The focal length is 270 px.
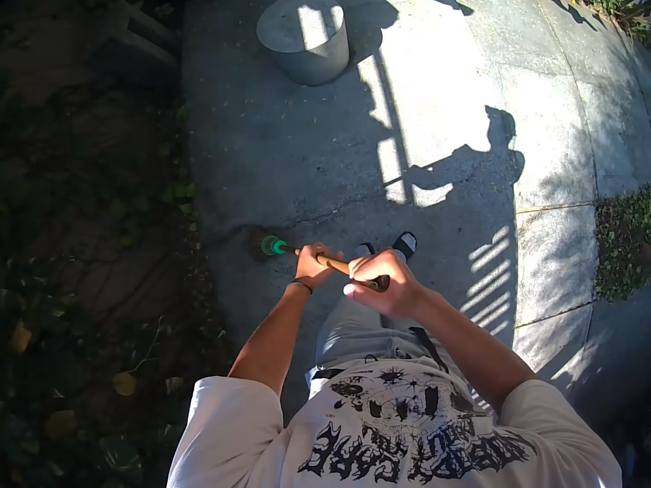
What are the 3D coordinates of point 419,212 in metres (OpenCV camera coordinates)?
(0.484, -0.167, 1.335)

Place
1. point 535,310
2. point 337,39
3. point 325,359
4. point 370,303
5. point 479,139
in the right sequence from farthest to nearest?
point 535,310
point 479,139
point 337,39
point 325,359
point 370,303

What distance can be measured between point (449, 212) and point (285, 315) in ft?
3.74

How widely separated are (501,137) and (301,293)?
4.734 feet

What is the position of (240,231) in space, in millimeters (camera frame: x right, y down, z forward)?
(-481, -72, 1469)

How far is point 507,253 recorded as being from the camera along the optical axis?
1300 millimetres

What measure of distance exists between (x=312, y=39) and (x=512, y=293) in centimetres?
170.0

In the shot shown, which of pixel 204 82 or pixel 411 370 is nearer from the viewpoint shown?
pixel 411 370

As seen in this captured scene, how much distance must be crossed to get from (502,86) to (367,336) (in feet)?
5.87

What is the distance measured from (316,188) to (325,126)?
34.6cm

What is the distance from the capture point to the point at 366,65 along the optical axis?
124.8 centimetres

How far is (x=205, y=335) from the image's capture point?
1663 mm

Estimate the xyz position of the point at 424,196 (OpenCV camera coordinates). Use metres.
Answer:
(0.513, -0.249, 1.319)

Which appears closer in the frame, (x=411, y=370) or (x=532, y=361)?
(x=411, y=370)

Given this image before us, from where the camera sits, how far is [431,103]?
1217mm

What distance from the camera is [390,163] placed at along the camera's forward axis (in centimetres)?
131.3

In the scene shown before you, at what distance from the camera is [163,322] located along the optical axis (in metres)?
1.16

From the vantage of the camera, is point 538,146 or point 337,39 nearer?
point 337,39

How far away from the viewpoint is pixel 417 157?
4.268ft

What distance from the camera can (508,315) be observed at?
52.05 inches

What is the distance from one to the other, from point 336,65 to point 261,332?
1.25m

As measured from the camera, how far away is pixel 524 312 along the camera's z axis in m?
1.47

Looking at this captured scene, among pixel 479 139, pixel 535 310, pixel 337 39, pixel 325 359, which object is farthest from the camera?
pixel 535 310
